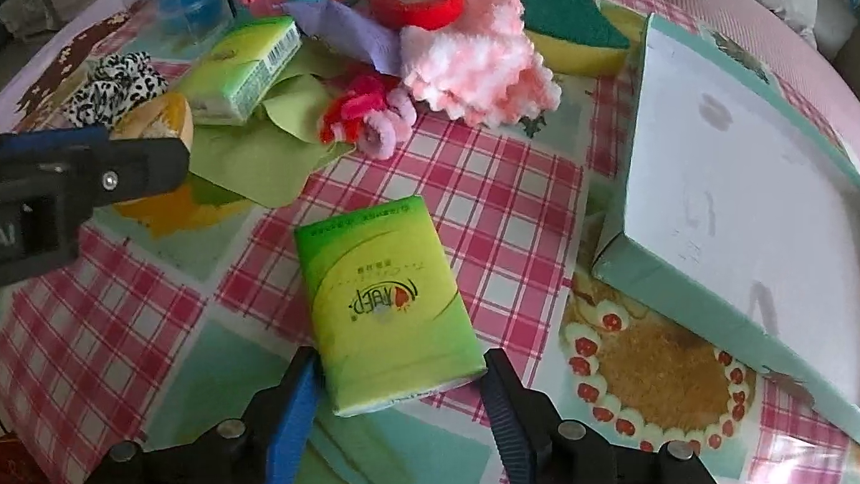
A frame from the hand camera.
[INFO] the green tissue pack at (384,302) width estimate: 1.8 in
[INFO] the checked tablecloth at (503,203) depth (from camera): 6.1 in
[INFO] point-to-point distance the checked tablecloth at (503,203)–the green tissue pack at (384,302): 2.9 in
